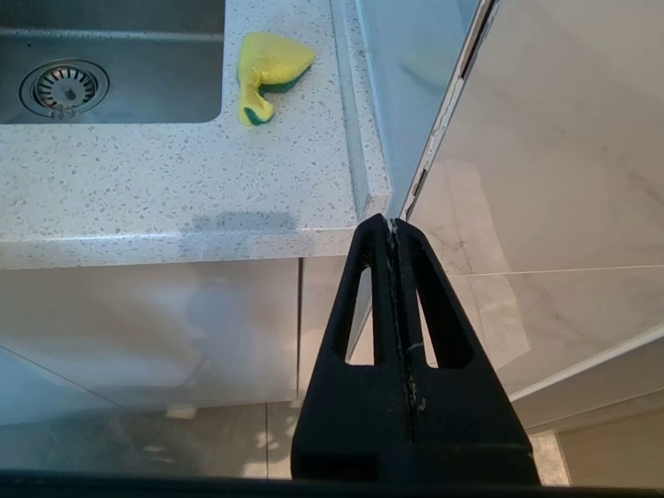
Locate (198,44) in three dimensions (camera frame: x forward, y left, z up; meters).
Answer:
(0.679, 0.198, 0.306)

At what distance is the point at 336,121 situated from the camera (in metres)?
0.34

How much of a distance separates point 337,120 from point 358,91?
0.04 m

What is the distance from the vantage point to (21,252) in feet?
0.94

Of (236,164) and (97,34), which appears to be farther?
(97,34)

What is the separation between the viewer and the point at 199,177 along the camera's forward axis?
0.31 metres

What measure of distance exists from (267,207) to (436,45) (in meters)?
0.16

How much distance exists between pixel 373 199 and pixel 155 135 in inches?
6.68

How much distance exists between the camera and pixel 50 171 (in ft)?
1.01

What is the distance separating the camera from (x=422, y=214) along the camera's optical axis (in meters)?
0.25

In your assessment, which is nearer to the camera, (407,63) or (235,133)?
(407,63)

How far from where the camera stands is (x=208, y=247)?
0.982 ft

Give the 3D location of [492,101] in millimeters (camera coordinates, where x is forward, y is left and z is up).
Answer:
(179, -65, 60)

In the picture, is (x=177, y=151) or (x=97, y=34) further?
(x=97, y=34)

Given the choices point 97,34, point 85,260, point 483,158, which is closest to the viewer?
point 483,158

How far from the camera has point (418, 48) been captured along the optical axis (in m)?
0.21

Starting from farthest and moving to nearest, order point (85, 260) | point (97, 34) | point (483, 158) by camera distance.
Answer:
point (97, 34)
point (85, 260)
point (483, 158)

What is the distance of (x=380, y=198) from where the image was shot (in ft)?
0.89

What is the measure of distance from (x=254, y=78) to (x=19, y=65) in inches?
19.82

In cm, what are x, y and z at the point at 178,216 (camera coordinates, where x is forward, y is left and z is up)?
(29.7, 10.0, 2.1)

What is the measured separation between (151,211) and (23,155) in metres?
0.10

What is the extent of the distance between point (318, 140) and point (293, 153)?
22 mm

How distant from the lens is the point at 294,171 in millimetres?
320
